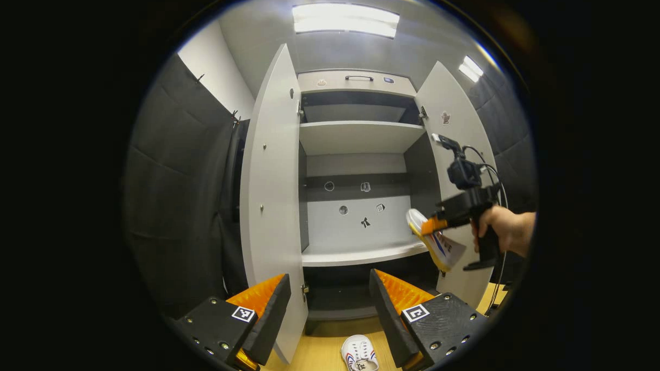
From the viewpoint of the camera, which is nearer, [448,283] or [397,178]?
[448,283]

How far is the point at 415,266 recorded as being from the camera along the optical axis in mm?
577

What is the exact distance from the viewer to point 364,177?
71.2cm

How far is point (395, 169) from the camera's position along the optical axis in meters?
0.73

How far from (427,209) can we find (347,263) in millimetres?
365

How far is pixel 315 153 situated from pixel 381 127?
0.977 feet

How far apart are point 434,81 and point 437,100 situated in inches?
3.40

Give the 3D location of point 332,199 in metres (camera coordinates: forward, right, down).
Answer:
(0.681, 0.011, 0.065)

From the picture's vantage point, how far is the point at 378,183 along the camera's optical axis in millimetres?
714

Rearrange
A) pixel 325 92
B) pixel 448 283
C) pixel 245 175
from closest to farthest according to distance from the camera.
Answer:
pixel 245 175 → pixel 448 283 → pixel 325 92

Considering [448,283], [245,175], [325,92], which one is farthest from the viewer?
[325,92]

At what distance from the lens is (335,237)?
65.5cm

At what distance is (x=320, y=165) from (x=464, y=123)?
55.3 centimetres

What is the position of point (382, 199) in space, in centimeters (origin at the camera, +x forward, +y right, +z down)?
(70.4, 22.2, 6.6)

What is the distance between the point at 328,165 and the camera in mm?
704

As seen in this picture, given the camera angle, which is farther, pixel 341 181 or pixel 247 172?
pixel 341 181

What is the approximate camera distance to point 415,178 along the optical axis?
637 mm

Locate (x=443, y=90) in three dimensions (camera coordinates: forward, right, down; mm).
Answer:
(375, 355, -342)

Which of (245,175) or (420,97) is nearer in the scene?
(245,175)

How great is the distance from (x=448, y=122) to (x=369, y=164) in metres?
0.39

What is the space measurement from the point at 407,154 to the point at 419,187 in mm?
182

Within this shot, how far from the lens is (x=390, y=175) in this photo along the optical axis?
72.6cm

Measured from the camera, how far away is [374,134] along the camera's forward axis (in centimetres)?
56.5
